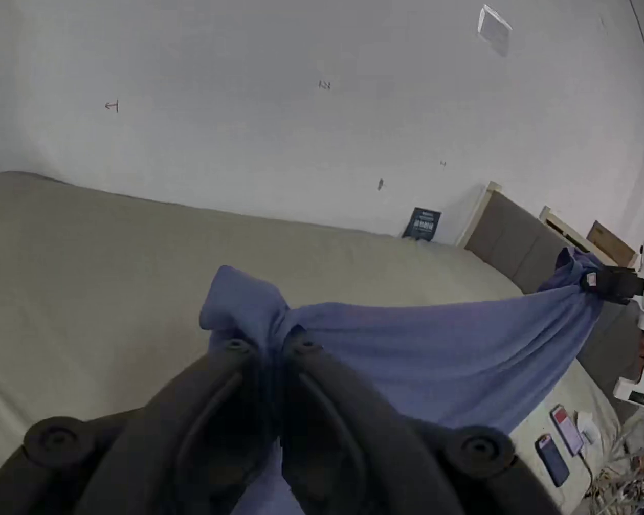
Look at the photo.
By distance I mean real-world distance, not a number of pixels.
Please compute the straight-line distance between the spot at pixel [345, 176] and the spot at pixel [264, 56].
Approximately 50.0 centimetres.
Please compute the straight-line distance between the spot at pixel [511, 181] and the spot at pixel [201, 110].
Approximately 152.7 centimetres.
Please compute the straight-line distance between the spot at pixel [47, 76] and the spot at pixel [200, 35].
Approximately 51.9 centimetres.
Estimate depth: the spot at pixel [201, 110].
That's 72.3 centimetres.
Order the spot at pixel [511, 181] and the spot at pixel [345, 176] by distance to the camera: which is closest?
The spot at pixel [345, 176] is closer.
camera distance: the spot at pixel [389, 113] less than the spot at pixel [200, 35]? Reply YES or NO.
NO
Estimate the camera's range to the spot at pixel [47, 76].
Somewhere near 47.0 centimetres.
